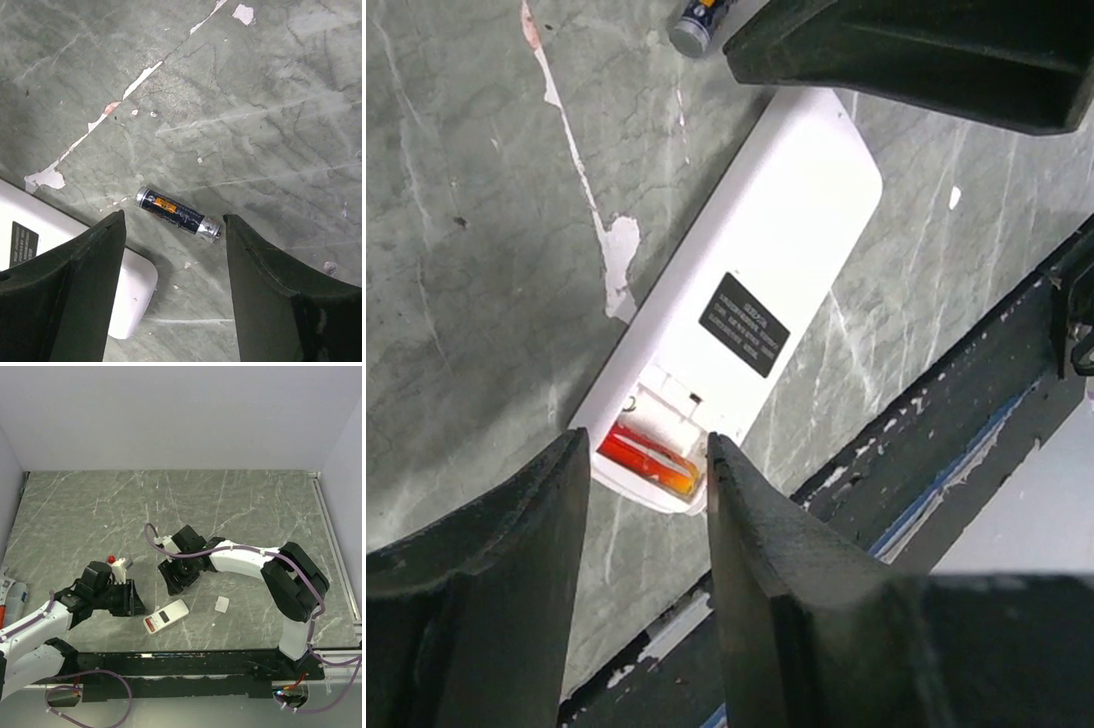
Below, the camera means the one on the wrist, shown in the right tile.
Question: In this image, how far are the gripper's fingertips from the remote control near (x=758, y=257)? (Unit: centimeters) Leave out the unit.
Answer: 7.1

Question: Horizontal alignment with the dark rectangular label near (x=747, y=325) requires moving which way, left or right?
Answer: right

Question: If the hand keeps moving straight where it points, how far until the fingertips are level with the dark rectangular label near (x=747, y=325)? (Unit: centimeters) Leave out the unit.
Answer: 5.2

